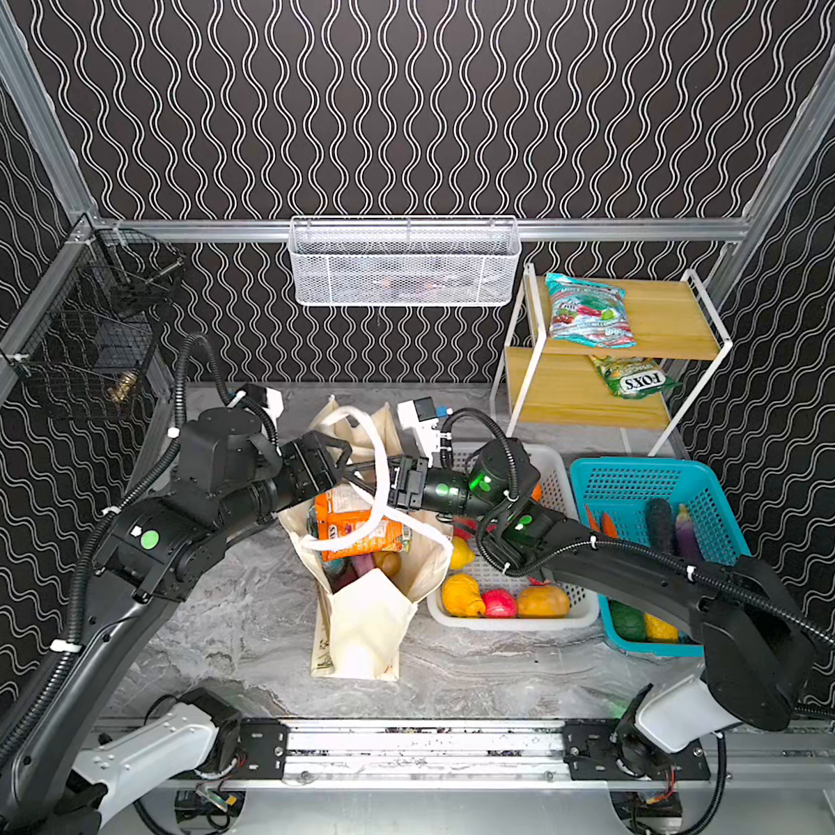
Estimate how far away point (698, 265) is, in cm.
102.2
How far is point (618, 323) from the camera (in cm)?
81.7
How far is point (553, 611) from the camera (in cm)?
83.8
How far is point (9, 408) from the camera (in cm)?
75.5
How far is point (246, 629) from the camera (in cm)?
87.0
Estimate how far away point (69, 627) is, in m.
0.408
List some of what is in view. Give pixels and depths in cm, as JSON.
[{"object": "brown potato", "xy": [390, 561], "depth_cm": 85.7}, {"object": "green Fox's candy bag", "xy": [632, 377], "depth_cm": 97.8}, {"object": "white wooden two-tier shelf", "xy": [609, 387], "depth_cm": 99.2}, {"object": "green red snack bag", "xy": [591, 314], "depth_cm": 82.0}, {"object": "red apple front", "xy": [498, 603], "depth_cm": 83.2}, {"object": "yellow bumpy lemon", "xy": [462, 597], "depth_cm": 84.5}]
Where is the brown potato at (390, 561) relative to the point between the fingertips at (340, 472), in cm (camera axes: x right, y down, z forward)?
6.4, 15.9, 19.7
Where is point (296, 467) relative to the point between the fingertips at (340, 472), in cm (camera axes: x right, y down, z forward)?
-3.9, -1.1, -10.0
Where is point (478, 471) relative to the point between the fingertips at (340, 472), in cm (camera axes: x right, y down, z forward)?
16.0, -0.6, -7.9
